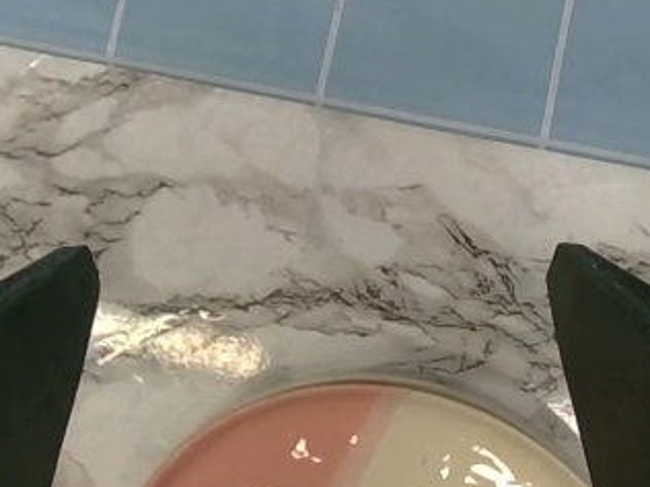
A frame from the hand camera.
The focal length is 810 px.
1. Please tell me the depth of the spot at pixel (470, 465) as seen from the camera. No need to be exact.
around 297 mm
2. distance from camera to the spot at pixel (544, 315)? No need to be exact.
around 302 mm
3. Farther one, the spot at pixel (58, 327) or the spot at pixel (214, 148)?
the spot at pixel (214, 148)
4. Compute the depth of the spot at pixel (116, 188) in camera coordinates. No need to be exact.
around 321 mm
